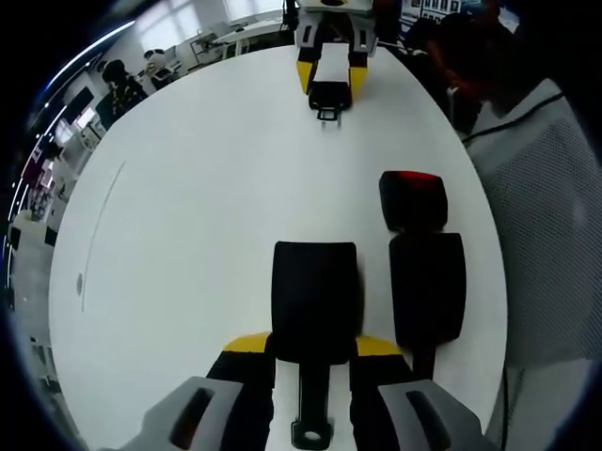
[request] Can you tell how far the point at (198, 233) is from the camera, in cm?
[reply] 16.3
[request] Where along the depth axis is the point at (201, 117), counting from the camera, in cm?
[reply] 23.4
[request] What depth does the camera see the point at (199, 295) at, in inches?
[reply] 5.7
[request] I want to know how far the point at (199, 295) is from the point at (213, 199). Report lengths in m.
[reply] 0.090
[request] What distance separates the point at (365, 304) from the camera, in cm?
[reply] 13.2
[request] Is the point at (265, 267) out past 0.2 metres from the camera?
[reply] no
